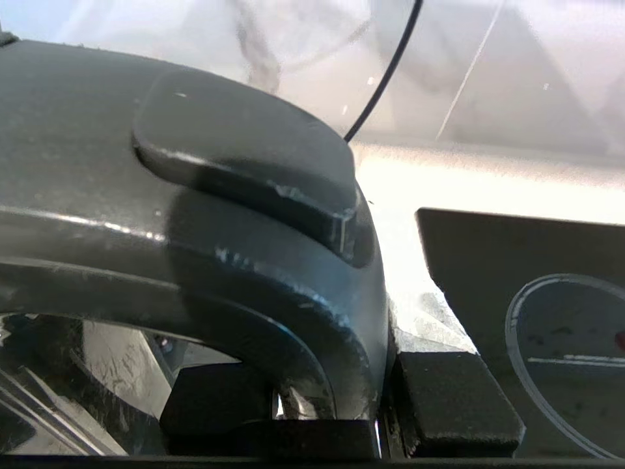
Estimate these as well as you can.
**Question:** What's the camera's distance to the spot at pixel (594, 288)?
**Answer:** 48.5cm or so.

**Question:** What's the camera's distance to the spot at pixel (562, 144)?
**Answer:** 53.5cm or so.

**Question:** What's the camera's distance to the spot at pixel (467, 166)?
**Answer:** 54.5cm or so.

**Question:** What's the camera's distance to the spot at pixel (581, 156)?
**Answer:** 55.2cm or so.

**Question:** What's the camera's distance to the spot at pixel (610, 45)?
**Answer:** 44.3cm or so.

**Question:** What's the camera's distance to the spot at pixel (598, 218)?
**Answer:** 55.6cm or so.

